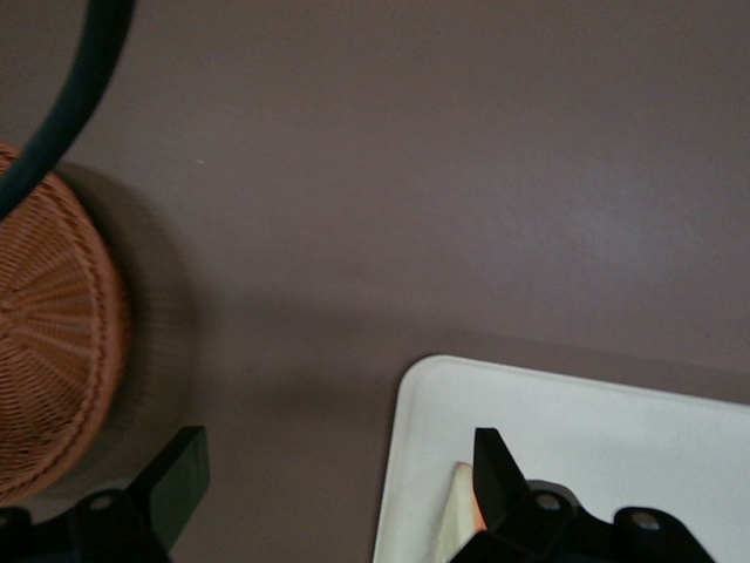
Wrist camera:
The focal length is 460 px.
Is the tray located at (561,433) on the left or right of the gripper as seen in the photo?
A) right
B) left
A
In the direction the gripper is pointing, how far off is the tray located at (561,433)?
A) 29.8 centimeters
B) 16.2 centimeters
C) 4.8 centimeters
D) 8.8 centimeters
B
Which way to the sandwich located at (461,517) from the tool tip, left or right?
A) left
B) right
B
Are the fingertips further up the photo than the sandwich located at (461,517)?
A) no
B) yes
B
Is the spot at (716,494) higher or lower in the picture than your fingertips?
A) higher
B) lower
B
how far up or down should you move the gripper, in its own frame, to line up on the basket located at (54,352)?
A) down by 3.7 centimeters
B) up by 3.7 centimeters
A
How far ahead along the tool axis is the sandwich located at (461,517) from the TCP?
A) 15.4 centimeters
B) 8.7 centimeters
A
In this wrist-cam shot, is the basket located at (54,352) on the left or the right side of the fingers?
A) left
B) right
A
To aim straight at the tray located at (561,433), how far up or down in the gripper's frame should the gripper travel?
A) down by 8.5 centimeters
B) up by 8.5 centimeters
A
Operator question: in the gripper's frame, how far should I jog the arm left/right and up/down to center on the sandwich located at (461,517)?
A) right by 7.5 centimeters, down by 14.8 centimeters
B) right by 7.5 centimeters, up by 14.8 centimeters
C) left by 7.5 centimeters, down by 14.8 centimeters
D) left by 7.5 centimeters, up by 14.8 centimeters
A
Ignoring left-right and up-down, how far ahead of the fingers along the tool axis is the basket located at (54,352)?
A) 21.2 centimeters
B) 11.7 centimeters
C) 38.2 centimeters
A
